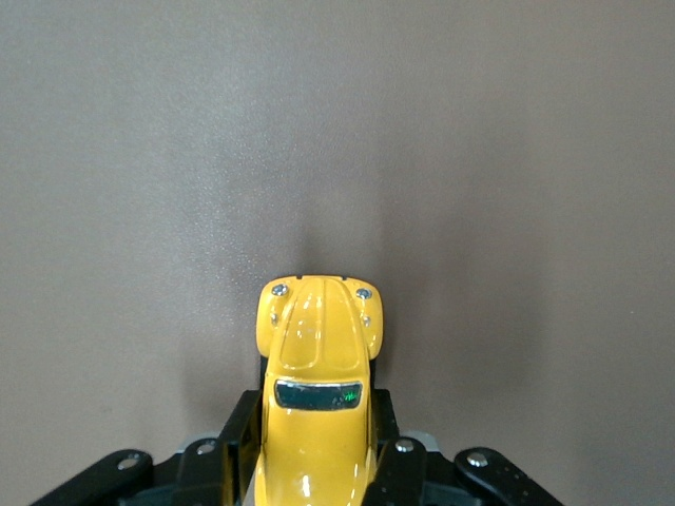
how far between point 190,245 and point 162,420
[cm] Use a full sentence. A string stretched from point 190,245 to point 162,420 would measure 7.2 centimetres.
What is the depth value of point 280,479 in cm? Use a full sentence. Measured from the camera, point 280,479 is 13.1 centimetres away.
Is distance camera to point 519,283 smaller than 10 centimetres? No
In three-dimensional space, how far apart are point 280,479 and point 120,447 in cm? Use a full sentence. Between point 280,479 and point 120,447, the distance is 7.7 centimetres.
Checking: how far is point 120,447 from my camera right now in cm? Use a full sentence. Along the camera's viewing axis, point 120,447 is 16.4 centimetres out.
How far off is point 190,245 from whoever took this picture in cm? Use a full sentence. Looking through the camera, point 190,245 is about 16.0 centimetres away.
